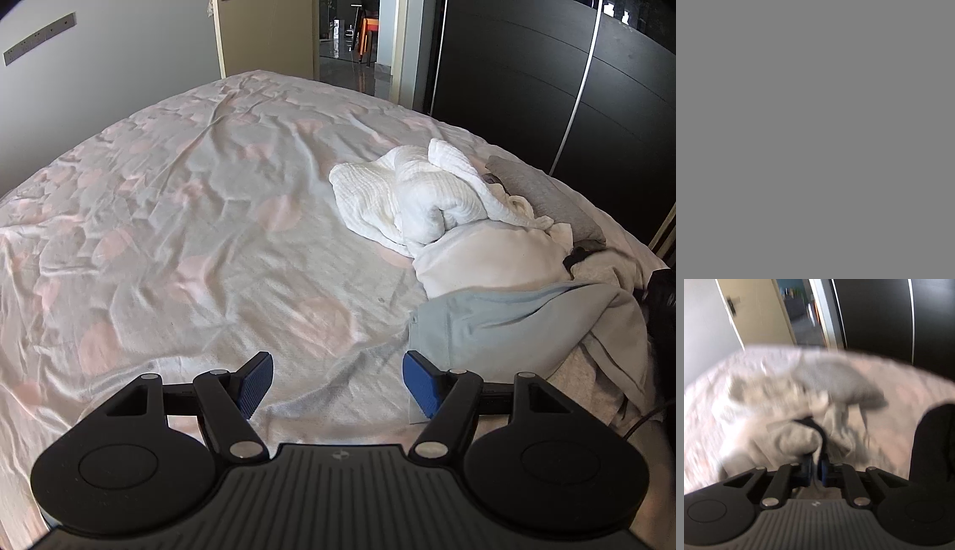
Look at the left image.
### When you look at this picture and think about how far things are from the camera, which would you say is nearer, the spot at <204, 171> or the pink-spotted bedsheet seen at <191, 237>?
pink-spotted bedsheet seen at <191, 237>

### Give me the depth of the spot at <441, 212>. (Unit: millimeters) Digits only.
303

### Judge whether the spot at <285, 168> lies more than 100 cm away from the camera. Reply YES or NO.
NO

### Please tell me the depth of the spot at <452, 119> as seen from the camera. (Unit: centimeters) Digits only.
144.3

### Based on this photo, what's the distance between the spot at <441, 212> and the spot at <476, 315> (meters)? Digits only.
0.108

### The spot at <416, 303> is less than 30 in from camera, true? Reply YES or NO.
YES

